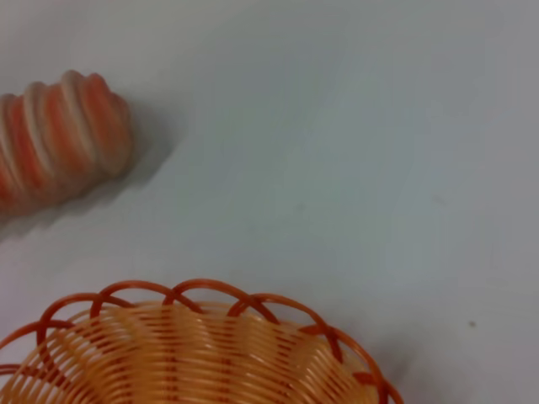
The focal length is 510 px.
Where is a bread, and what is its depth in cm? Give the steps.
Pixel: (60, 135)
Opposite edges: (36, 82), (75, 196)
Apparent size = √((75 - 36)² + (196 - 82)²) = 120 px
Real size ≈ 6.1 cm
Distance = focal length · real size / apparent size = 510 · 6.1 / 120 = 25.9 cm
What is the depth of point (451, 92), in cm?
26.0
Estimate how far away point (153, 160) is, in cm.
27.7
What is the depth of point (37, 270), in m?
0.264
